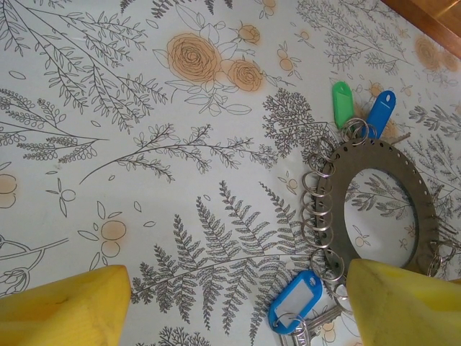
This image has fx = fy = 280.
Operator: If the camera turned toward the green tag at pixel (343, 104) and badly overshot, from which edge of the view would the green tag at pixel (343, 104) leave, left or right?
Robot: left
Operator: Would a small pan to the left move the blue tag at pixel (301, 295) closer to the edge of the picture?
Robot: yes
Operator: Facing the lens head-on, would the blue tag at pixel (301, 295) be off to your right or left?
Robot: left
